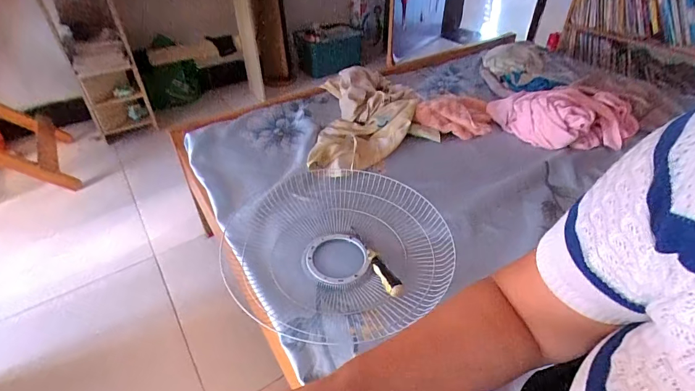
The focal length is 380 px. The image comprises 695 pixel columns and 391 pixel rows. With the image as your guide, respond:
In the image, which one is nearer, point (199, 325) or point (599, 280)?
point (599, 280)

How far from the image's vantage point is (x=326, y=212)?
0.82m

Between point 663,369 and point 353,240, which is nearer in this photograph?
point 663,369

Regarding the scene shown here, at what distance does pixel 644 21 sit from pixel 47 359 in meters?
2.43

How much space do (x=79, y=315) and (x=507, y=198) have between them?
1.19m

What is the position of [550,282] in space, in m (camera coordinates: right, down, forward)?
(0.163, 0.070, 0.303)

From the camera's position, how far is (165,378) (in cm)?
97.1

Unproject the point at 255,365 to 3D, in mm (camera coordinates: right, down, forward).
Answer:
(-232, 432, 958)

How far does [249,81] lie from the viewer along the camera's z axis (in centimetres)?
214.8

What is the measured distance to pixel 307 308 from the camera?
2.152ft

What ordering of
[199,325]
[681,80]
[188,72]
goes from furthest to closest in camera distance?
[188,72] → [681,80] → [199,325]

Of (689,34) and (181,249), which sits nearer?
(181,249)

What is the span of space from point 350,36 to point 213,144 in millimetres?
1579

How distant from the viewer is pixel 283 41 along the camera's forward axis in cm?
199.6

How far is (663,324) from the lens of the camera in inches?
8.45

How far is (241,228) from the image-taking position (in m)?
0.78

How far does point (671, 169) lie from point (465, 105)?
37.91 inches

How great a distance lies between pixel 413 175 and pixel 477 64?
2.175 ft

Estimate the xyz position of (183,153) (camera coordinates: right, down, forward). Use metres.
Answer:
(-0.477, -0.122, 1.101)

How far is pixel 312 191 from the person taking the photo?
857mm

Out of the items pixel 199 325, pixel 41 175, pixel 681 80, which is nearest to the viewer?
pixel 199 325

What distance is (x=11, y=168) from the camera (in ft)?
4.55

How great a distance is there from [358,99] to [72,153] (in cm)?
139.9
